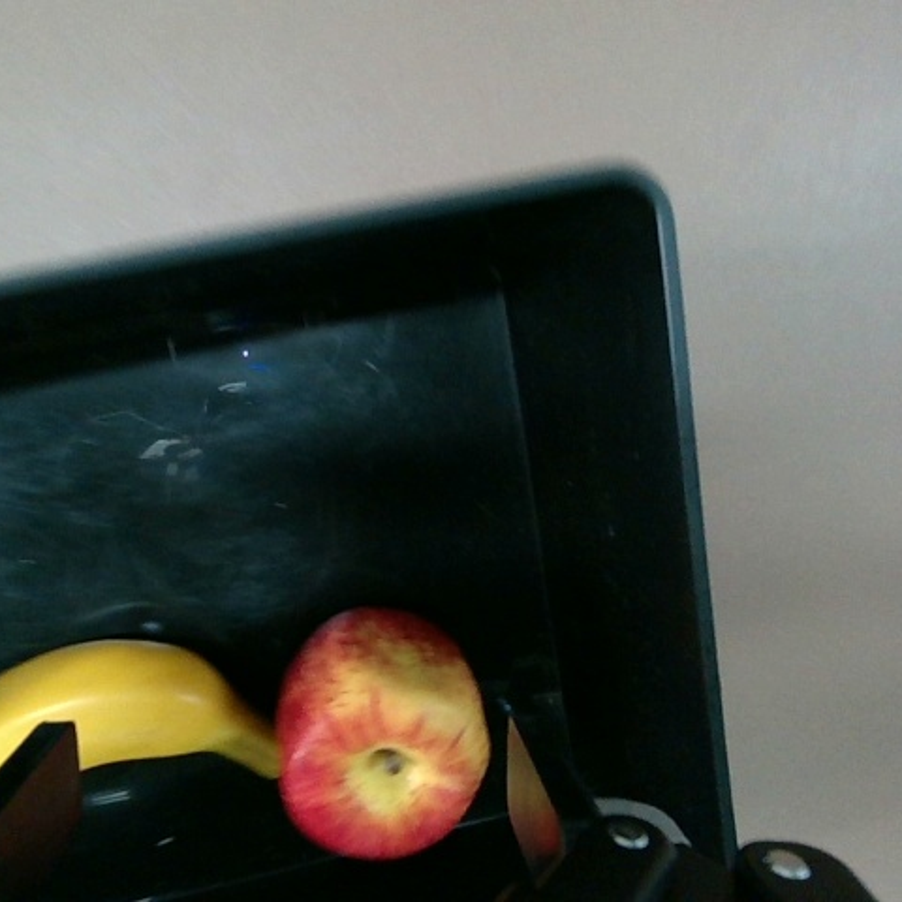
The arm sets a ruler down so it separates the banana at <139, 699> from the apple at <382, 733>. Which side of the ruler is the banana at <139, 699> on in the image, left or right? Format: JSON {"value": "left"}
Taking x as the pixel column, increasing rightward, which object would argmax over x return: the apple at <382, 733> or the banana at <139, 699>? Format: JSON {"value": "the apple"}
